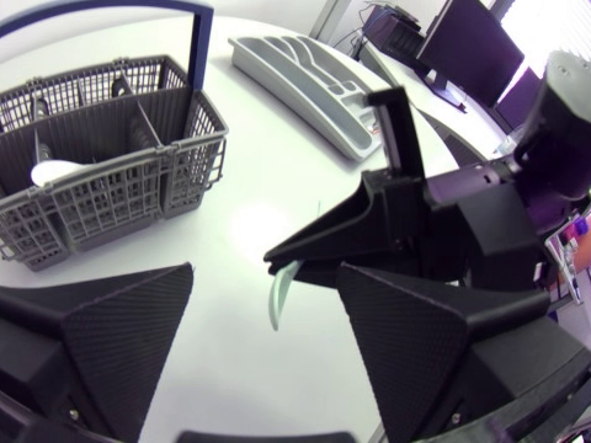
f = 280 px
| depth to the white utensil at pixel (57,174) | 14.1 cm |
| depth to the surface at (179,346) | 22.1 cm |
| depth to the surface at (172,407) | 18.8 cm |
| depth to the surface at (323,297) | 31.5 cm |
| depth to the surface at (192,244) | 28.0 cm |
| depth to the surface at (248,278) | 28.8 cm |
